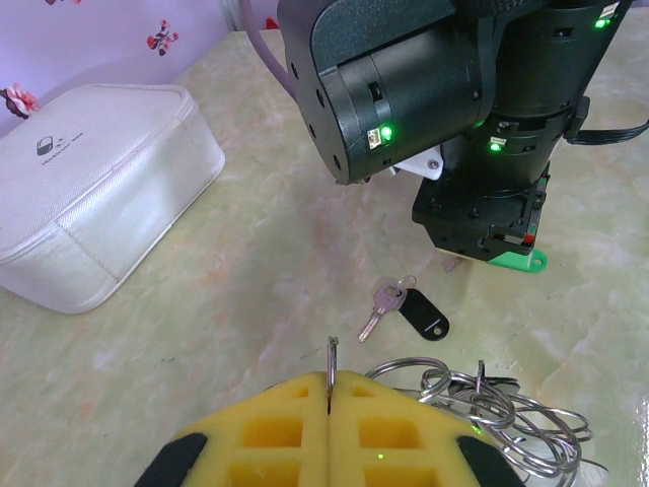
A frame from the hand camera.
(1) need distance point (74,323) to point (477,466)
Use centimetres. Round it. Tell me briefly.
Solution: Estimated: 41 cm.
(2) Is point (81,375) located more distant from the camera compared to point (83,473)?
Solution: Yes
(3) How far away does point (477,466) sit from the point where this was shot? Use centimetres. Round it. Answer in a sentence.
Solution: The depth is 6 cm.
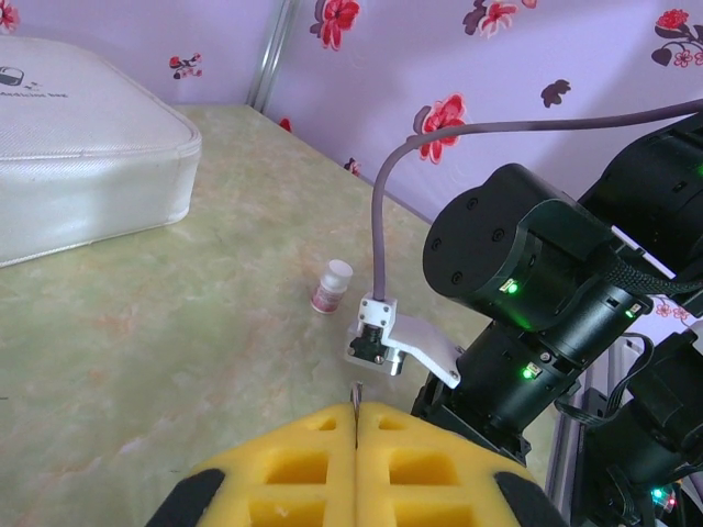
(4) need distance point (299,29) to point (486,186)
Use centimetres. Round it. Tell me briefly.
Solution: Estimated: 74 cm.
(5) Is point (441,328) located more distant from the camera compared to point (629,464)?
Solution: Yes
(6) How far away does point (342,473) sit from the point where this was shot? Use centimetres. Round it. Answer in a sentence.
Solution: The depth is 6 cm.
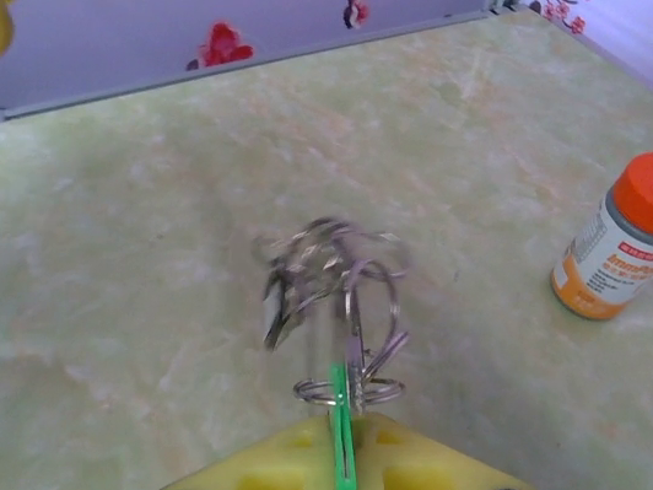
(7) need distance point (443,6) to point (554,302)
Use centimetres. Round it. Tell me briefly.
Solution: Estimated: 50 cm.
(8) Is point (598,432) located more distant from the camera compared to point (554,302)?
Solution: No
(9) How far away does point (594,202) sit from the point where this was shot? Use centimetres. Round it. Answer in a sentence.
Solution: The depth is 40 cm.
